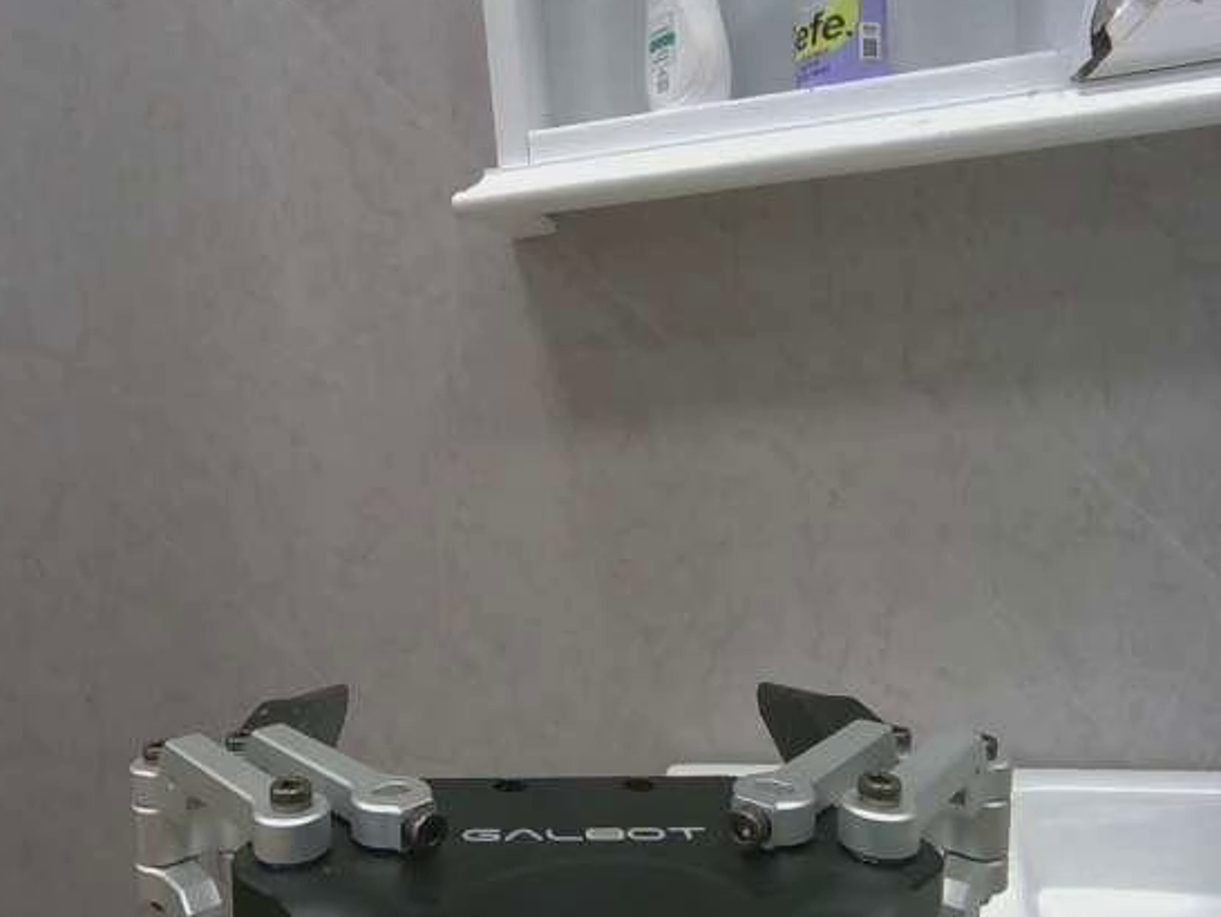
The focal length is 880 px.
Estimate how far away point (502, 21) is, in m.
0.461
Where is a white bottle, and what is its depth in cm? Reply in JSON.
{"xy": [687, 41], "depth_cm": 45.9}
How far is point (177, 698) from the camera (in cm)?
71.4
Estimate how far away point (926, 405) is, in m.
0.540
